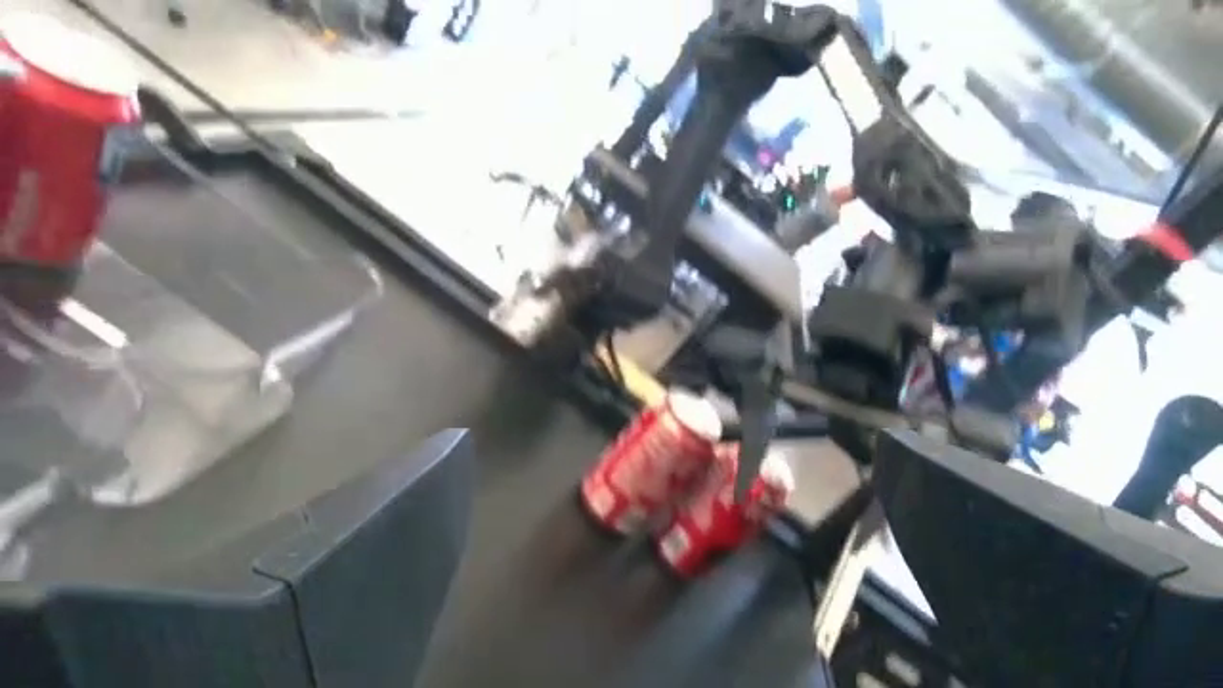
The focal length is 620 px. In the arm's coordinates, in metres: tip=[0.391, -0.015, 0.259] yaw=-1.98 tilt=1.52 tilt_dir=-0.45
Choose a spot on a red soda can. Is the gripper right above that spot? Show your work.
Red soda can: at (656, 459)
Spot straight below the gripper: below the image
Offset right in the image ≈ 0.139 m
Offset up in the image ≈ 0.313 m
Image right, in the arm's axes = (cos(yaw), sin(yaw)) = (cos(-1.98), sin(-1.98)) = (-0.398, -0.917)
Image up, in the arm's axes = (-sin(yaw), cos(yaw)) = (0.917, -0.398)
Move = offset right × image right + offset up × image up = 0.139 × (-0.398, -0.917) + 0.313 × (0.917, -0.398) = (0.232, -0.252) m
New position = tip + move = (0.391, -0.015) + (0.232, -0.252) = (0.623, -0.267) m
Length of the move = √(0.232² + (-0.252)²) = 0.343 m
Lined up (within 0.02 m)? 0.343 ≥ 0.02, so no
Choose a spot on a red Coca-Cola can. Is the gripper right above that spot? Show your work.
Red Coca-Cola can: at (69, 111)
Spot straight below the gripper: below the image
Offset right in the image ≈ -0.264 m
Offset up in the image ≈ 0.247 m
Image right, in the arm's axes = (cos(yaw), sin(yaw)) = (cos(-1.98), sin(-1.98)) = (-0.398, -0.917)
Image up, in the arm's axes = (-sin(yaw), cos(yaw)) = (0.917, -0.398)
Move = offset right × image right + offset up × image up = -0.264 × (-0.398, -0.917) + 0.247 × (0.917, -0.398) = (0.332, 0.144) m
New position = tip + move = (0.391, -0.015) + (0.332, 0.144) = (0.723, 0.129) m
Length of the move = √(0.332² + 0.144²) = 0.362 m
Lined up (within 0.02 m)? 0.362 ≥ 0.02, so no
